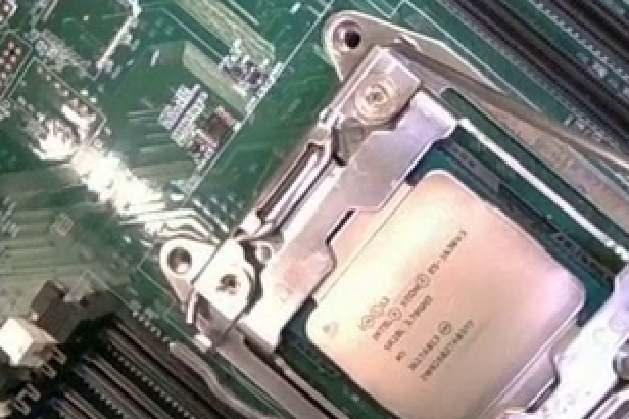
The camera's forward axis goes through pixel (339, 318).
What translation vector, in inches, points from the camera to the socket? Axes: x right, y down, z forward.
(-0.3, -0.9, 6.1)

Output the position of the cpu relative to the camera: x, y, z in inches, axes x right, y down, z forward.
(0.8, -0.1, 6.0)

